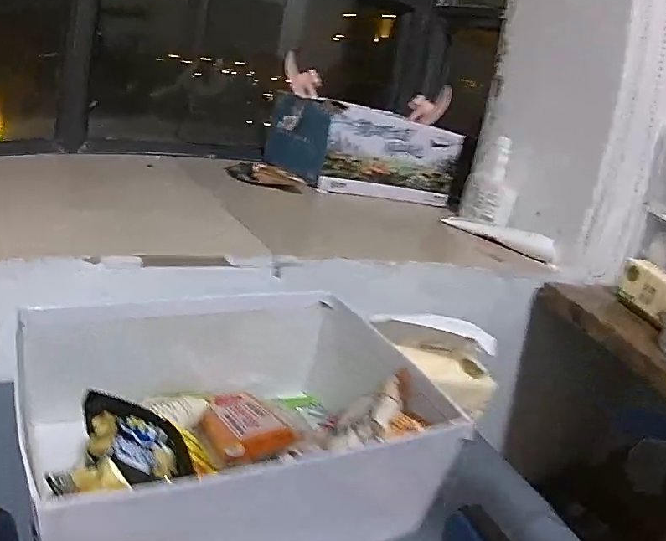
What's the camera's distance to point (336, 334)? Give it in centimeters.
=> The depth is 48.8 centimeters.
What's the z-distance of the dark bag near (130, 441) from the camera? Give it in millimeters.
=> Somewhere near 274 millimeters.
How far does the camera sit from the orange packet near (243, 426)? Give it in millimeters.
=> Approximately 377 millimeters.
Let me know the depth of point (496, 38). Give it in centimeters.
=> Roughly 99.8 centimeters from the viewpoint.
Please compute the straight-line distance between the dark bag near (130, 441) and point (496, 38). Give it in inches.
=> Close to 41.8 inches.
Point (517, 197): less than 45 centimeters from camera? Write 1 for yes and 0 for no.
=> 0
